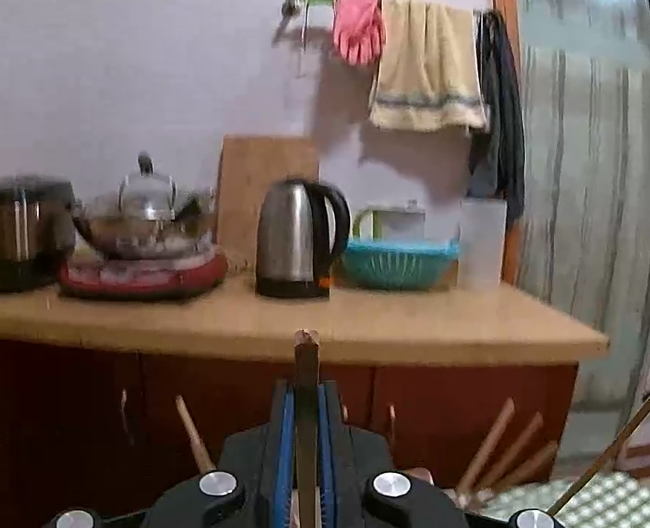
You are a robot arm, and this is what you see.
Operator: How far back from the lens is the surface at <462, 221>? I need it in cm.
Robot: Looks like 103.4 cm.
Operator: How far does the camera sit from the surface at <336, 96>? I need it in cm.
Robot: Approximately 116.5 cm.
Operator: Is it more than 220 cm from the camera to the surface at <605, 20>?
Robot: No
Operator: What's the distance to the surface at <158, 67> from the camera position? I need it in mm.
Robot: 1141 mm or so.
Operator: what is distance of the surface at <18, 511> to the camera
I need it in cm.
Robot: Looks like 72.0 cm.
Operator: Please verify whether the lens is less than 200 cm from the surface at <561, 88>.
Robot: Yes
